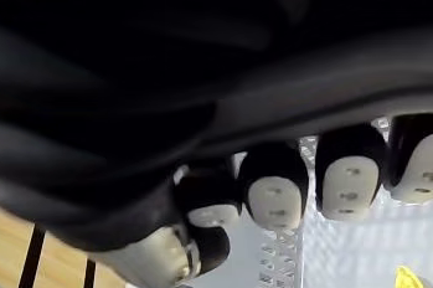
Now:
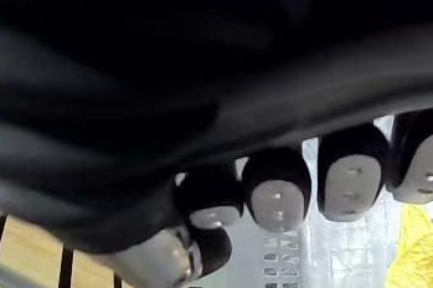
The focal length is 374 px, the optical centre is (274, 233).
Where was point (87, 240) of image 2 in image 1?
on the gripper
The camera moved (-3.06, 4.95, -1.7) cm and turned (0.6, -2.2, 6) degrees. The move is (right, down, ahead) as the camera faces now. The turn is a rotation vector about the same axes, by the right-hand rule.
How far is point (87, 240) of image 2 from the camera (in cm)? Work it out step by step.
In image 1: it moves with the camera, so can't triangulate
Depth by eye ≈ 7.1 cm
